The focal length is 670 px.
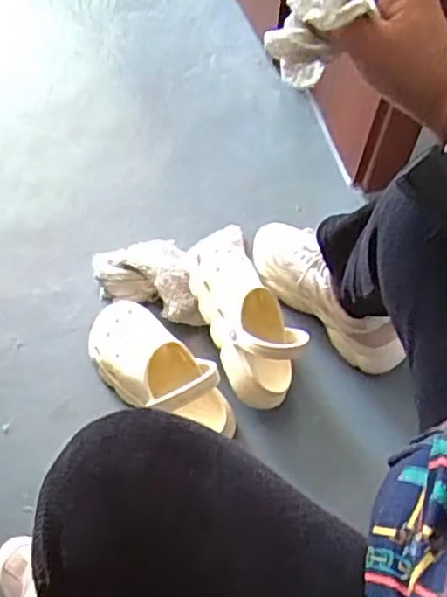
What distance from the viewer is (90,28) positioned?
124.5cm

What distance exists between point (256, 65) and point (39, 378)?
681mm

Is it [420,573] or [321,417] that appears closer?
[420,573]

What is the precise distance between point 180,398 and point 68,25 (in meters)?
0.801

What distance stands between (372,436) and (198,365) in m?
0.245

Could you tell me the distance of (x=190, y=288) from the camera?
92.6 cm

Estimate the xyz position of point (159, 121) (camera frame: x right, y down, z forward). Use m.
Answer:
(-0.111, -0.303, 1.165)

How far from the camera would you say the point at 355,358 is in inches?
36.61

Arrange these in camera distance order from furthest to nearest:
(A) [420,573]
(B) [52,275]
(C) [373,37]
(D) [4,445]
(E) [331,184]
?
(E) [331,184] → (B) [52,275] → (D) [4,445] → (C) [373,37] → (A) [420,573]

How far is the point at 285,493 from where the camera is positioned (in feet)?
1.386

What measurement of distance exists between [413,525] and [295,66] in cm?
31.0

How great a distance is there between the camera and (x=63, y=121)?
1.130 m

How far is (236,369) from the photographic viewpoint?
0.867m

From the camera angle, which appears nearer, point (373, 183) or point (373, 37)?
point (373, 37)

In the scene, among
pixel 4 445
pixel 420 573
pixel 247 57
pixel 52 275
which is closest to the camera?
pixel 420 573

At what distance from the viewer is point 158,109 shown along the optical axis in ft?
3.851

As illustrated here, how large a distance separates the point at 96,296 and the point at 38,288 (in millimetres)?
84

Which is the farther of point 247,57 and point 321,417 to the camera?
point 247,57

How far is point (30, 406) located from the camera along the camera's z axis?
2.906 ft

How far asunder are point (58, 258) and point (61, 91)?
329 millimetres

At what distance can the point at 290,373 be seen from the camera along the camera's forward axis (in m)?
0.867

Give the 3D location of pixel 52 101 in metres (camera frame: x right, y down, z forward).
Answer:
(-0.290, -0.332, 1.142)

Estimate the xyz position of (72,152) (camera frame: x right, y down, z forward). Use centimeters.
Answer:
(-25.1, -24.0, 110.8)
